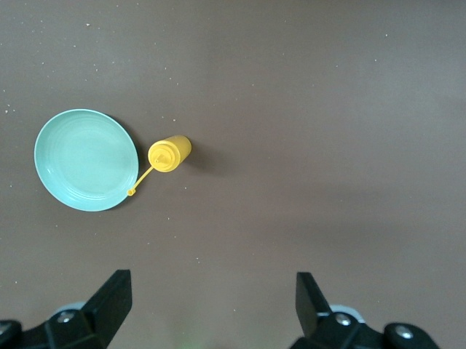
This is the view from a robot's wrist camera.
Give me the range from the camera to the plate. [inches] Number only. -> 21.8
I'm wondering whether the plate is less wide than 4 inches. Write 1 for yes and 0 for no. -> 0
